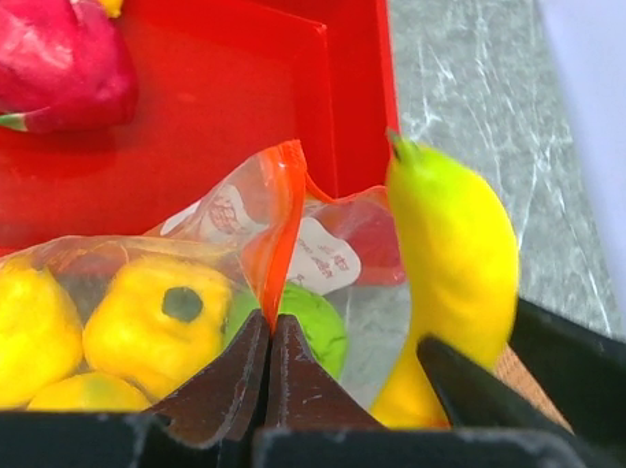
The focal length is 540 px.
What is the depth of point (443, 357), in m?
0.194
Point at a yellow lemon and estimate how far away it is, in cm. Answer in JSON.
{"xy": [85, 393], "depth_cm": 25.9}
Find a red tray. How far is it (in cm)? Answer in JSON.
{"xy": [255, 28], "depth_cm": 49.5}
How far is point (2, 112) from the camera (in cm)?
33.8
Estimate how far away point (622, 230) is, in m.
0.711
